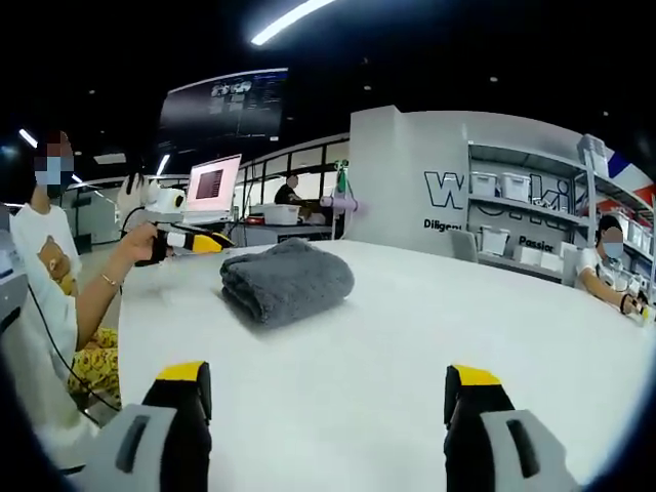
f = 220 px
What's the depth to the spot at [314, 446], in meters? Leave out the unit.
0.111
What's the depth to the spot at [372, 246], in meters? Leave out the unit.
1.179
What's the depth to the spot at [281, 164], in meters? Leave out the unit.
4.662
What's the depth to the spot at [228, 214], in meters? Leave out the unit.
0.710
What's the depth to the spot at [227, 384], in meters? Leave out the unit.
0.161
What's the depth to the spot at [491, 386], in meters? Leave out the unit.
0.065
